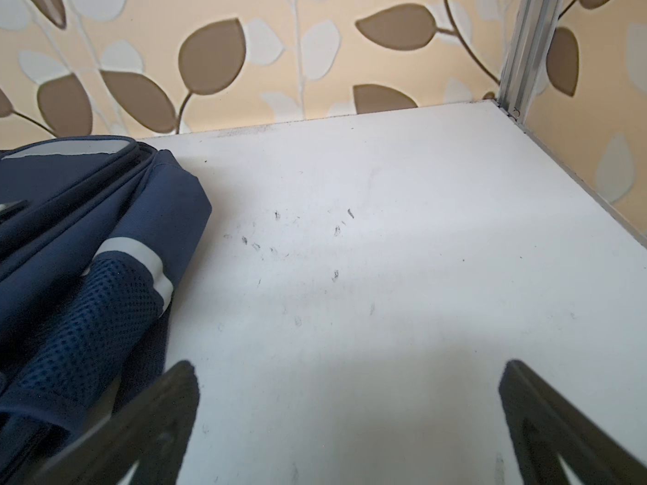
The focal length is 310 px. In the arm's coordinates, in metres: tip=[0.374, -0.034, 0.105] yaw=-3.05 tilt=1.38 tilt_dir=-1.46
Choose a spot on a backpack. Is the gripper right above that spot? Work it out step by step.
Backpack: pixel (50, 235)
Spot straight below the gripper: (359, 478)
Error right in the picture ≈ -0.181 m
Error up in the picture ≈ 0.093 m
Picture right, in the arm's axes = (cos(yaw), sin(yaw)) = (cos(-3.05), sin(-3.05)) = (-0.996, -0.091)
Picture up, in the arm's axes = (-sin(yaw), cos(yaw)) = (0.091, -0.996)
Move = error right × picture right + error up × picture up = -0.181 × (-0.996, -0.091) + 0.093 × (0.091, -0.996) = (0.189, -0.076) m
Target = tip + move = (0.374, -0.034) + (0.189, -0.076) = (0.563, -0.110) m
Distance to move = √(0.189² + (-0.076)²) = 0.204 m
Lined up (within 0.02 m)? 0.204 ≥ 0.02, so no
